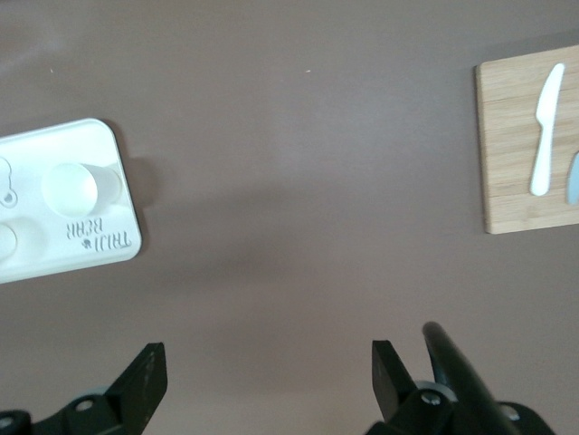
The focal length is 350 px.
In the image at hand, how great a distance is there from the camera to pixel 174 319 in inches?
22.67

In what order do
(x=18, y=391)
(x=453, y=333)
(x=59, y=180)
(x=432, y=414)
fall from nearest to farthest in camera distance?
(x=432, y=414) → (x=59, y=180) → (x=453, y=333) → (x=18, y=391)

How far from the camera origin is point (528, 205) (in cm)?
49.7

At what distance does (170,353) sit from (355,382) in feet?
1.03

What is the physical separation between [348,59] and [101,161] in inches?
15.62

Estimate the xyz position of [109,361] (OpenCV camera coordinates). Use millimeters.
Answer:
(-315, 245, 599)

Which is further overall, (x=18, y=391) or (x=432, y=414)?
(x=18, y=391)

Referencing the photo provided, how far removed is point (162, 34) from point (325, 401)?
0.62 meters

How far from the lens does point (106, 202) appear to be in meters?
0.50

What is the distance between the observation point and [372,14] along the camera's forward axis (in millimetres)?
475

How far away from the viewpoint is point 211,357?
584 mm

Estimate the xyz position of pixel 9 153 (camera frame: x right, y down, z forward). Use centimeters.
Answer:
(-43.9, -10.1, 53.9)

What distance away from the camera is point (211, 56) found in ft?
1.64

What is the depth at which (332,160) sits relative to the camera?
1.685ft

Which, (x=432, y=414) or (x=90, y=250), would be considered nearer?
(x=432, y=414)

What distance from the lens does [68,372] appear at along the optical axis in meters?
0.61

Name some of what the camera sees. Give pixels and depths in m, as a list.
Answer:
- cup (78, 188): 0.473 m
- tray (53, 144): 0.531 m

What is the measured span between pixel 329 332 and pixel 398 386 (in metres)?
0.47
